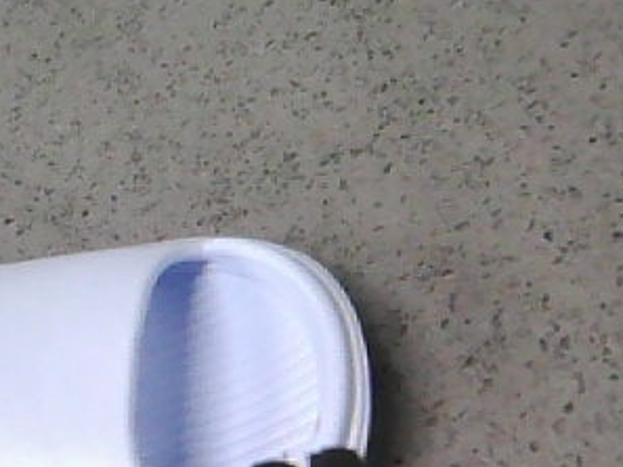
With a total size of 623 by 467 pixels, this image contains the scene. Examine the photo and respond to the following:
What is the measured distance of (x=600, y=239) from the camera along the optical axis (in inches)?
9.64

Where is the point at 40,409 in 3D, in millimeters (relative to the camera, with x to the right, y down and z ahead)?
(-59, 38, 224)

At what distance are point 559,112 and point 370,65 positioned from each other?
65 millimetres

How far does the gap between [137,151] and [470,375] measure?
14.7cm

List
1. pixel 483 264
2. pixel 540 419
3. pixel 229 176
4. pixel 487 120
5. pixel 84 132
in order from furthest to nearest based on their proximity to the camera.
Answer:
pixel 84 132
pixel 229 176
pixel 487 120
pixel 483 264
pixel 540 419

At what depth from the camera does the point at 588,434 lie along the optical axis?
0.22 metres

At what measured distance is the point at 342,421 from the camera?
0.21 metres

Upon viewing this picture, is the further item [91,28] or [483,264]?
[91,28]

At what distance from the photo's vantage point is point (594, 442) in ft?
0.71

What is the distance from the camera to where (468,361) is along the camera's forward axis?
0.24 meters

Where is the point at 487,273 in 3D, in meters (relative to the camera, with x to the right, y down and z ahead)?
(0.043, 0.010, 0.253)

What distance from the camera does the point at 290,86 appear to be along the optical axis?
12.70 inches

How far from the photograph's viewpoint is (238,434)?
9.17 inches

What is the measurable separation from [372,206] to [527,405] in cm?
7.6

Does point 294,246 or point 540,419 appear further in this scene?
point 294,246

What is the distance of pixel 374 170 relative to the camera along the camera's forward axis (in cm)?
28.8

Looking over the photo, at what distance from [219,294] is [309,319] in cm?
3.5

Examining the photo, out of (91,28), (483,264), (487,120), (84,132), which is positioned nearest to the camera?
(483,264)

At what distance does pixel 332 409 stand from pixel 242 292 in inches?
2.06

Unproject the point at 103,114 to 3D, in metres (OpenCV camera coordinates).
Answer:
(-0.071, -0.041, 0.354)

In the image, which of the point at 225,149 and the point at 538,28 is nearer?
the point at 538,28

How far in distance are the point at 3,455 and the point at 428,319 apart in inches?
4.09

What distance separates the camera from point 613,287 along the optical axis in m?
0.24
